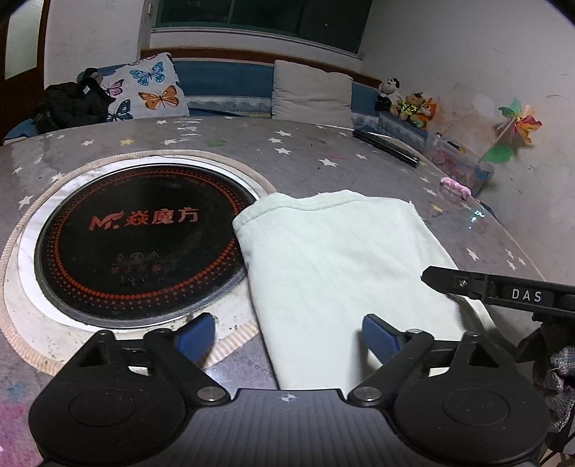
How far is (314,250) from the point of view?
204 mm

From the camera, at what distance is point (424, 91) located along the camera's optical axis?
159.2 centimetres

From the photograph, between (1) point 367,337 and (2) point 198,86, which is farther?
(2) point 198,86

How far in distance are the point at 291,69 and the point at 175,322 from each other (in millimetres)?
1800

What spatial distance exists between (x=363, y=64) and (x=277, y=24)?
0.95m

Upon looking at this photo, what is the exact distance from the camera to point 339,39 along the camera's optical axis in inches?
81.69

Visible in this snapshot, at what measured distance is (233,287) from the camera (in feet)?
0.64

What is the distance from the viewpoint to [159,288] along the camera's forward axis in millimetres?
179

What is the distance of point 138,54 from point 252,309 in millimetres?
2052

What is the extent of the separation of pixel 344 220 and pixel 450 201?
0.31m

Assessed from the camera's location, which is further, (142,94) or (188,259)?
(142,94)

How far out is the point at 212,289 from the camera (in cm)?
19.0

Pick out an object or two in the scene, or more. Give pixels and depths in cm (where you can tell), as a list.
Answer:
- black round cooktop (143,237): 21.2 cm
- pale green garment (345,258): 20.7 cm
- grey star-print table cover (306,154): 40.4 cm
- black bag (71,104)
- clear plastic box (464,165)

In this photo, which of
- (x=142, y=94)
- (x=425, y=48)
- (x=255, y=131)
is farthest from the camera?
(x=425, y=48)

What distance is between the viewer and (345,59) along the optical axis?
7.038 ft

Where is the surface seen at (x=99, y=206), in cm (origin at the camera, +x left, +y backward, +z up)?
(19.9, -22.7, 4.8)

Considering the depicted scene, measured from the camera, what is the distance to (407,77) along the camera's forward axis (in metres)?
1.72

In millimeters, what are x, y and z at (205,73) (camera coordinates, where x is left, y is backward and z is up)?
(548, -1388, 1157)
